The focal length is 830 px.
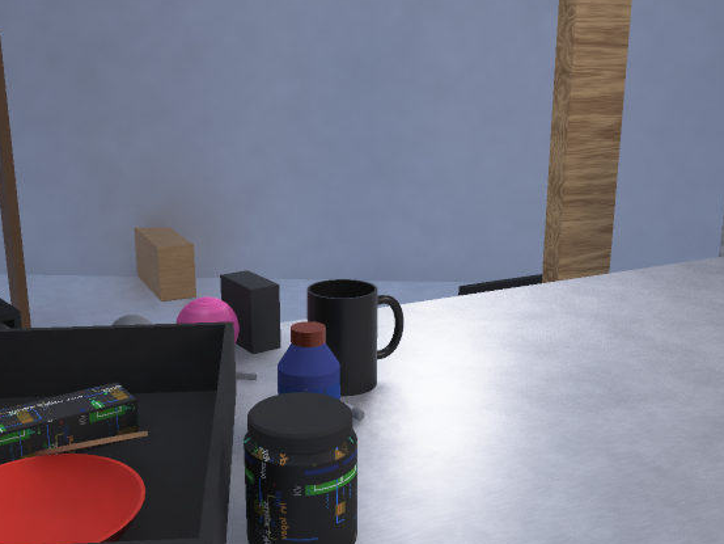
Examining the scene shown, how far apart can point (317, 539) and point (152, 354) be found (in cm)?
34.7

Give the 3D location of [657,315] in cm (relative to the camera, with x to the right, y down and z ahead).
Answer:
(38.9, 5.7, 111.6)

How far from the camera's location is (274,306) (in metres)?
0.965

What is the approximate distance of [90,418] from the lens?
2.339 ft

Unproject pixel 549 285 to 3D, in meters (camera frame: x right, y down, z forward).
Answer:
(0.279, 0.020, 1.255)

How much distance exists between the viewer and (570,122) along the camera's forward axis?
1.807 m

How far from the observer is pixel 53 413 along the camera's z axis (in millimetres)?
703

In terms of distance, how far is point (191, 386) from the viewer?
2.778ft

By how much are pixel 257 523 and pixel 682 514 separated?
324 mm

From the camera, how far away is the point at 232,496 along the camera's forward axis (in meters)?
0.655

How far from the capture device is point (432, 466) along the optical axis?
709 millimetres

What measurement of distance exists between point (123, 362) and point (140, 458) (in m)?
0.151

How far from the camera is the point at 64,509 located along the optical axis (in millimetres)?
613

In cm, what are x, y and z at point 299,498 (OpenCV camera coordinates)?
(-4.2, 15.0, 54.4)

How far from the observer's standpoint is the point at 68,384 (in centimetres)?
83.0
